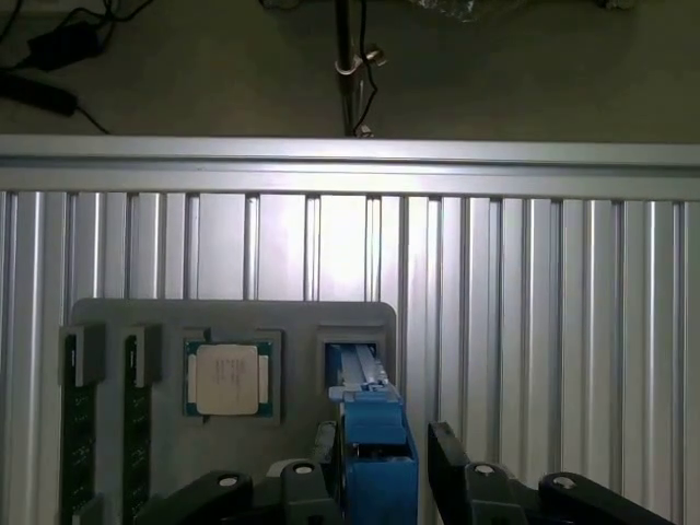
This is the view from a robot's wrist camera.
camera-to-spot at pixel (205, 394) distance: 10 inches
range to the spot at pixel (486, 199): 11 inches
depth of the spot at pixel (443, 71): 44 inches
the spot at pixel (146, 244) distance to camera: 11 inches
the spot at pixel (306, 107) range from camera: 44 inches
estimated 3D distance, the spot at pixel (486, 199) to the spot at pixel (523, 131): 38 inches
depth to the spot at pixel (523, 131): 44 inches
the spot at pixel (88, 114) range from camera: 44 inches
